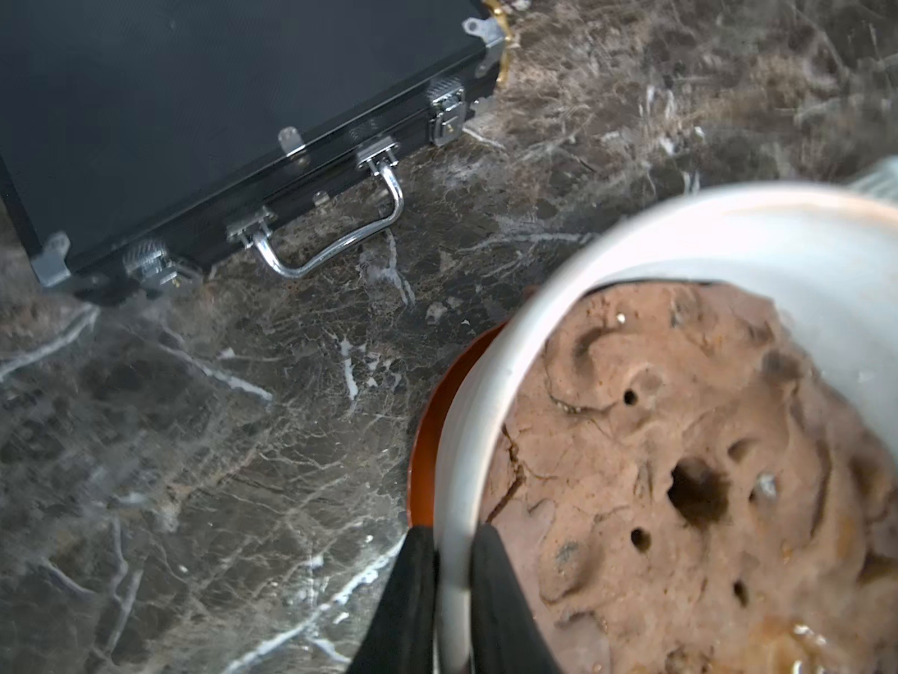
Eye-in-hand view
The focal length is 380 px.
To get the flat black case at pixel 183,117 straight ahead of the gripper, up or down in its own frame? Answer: Up
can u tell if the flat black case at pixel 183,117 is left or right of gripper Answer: Left
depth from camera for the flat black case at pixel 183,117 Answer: 21.6 centimetres
